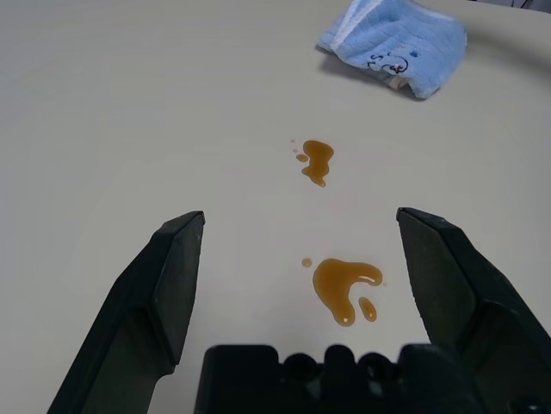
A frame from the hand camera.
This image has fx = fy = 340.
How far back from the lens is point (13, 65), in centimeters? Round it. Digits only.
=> 39
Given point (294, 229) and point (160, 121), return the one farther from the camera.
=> point (160, 121)
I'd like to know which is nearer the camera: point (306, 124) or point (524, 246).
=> point (524, 246)
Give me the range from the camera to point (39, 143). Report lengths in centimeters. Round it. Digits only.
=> 31
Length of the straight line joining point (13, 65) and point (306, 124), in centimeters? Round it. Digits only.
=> 34
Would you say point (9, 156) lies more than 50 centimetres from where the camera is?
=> No.
